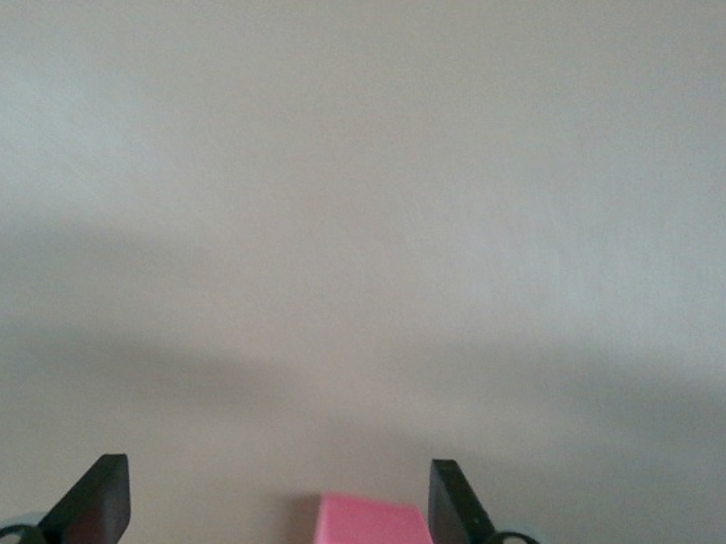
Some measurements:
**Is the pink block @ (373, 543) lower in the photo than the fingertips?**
Yes

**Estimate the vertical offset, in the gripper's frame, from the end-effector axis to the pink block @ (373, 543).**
8.1 cm down

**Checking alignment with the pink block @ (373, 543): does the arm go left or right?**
Right

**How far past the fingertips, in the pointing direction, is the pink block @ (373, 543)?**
~10.0 cm

